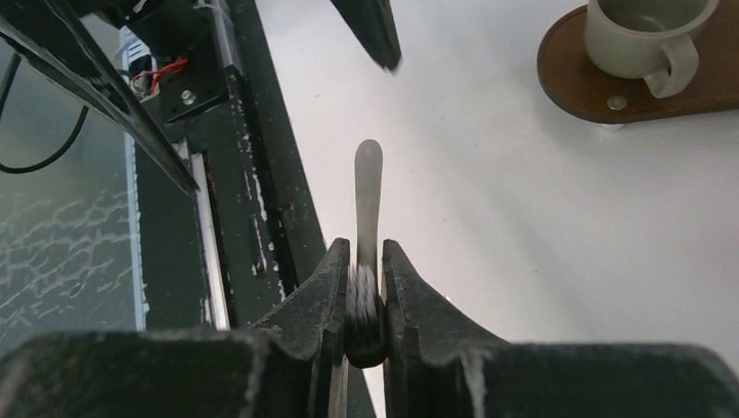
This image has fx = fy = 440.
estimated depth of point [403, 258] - 12.4 centimetres
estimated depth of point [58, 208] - 43.5 centimetres
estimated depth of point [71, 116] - 48.6 centimetres
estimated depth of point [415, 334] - 7.5 centimetres
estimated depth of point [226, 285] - 35.1 centimetres
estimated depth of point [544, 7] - 36.4 centimetres
